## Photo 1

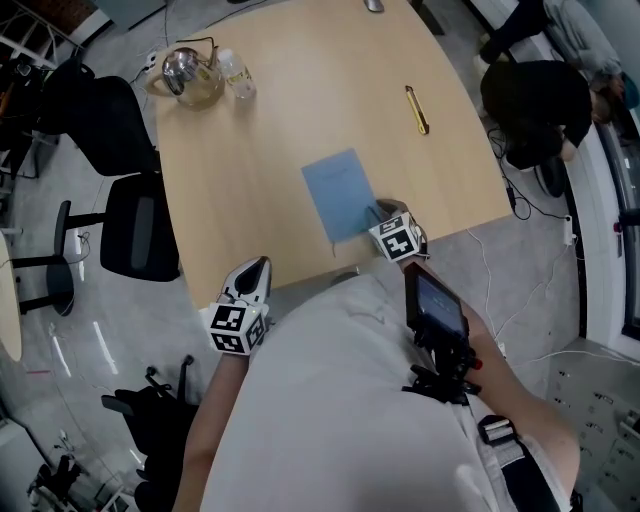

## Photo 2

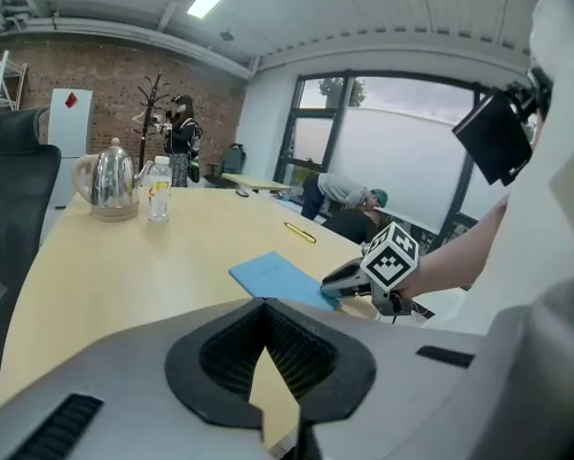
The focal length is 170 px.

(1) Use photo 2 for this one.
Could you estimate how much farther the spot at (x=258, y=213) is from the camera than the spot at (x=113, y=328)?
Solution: 2.0 feet
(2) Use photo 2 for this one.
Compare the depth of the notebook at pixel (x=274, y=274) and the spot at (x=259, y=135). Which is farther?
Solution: The spot at (x=259, y=135)
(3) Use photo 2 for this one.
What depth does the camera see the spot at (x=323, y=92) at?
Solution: 7.7 feet
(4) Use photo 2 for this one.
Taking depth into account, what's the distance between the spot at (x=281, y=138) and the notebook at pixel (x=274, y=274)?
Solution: 10.0 feet
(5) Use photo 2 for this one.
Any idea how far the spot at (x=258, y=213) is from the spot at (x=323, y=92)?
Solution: 9.1 feet
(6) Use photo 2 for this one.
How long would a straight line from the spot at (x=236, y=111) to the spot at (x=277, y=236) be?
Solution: 11.8 feet
